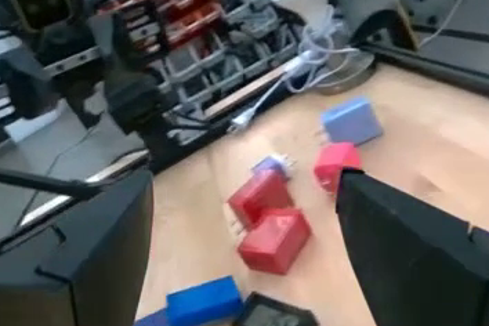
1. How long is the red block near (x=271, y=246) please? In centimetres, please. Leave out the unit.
6.6
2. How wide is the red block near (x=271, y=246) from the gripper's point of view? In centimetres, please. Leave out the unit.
4.4
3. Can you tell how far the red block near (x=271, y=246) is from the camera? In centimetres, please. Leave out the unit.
38.7
